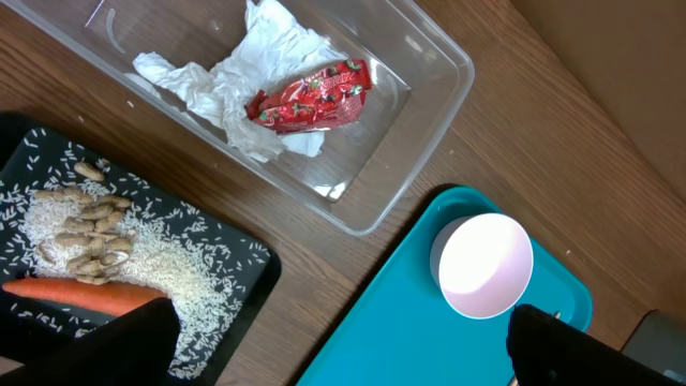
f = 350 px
Q1. From the camera's point of view, is the spot at 371,229 more than 50 cm away? Reply YES or NO.
A1. NO

Q2. So which is further, the spot at 58,345 or the spot at 498,361? Answer in a sentence.
A2. Out of the spot at 58,345 and the spot at 498,361, the one further from the camera is the spot at 498,361.

Q3. From where the camera sits, does the spot at 396,356 lie nearer than the spot at 166,278? Reply YES or NO.
A3. NO

